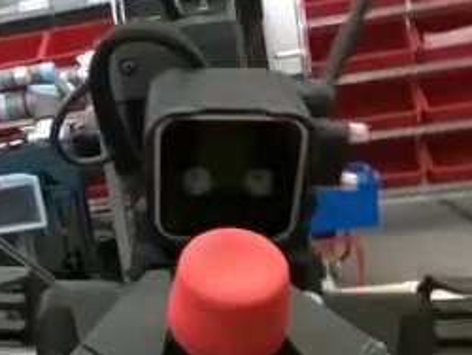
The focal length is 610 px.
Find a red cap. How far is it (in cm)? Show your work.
Location: (227, 308)
Endpoints: (171, 295), (288, 300)
Span in pixels = √((288 - 171)² + (300 - 295)²) = 117 px
Real span ≈ 1.4 cm
Distance = focal length · real span / span in pixels = 610 · 1.4 / 117 = 7.3 cm
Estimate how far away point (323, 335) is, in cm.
7.8
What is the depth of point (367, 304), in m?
0.156
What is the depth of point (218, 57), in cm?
23.4
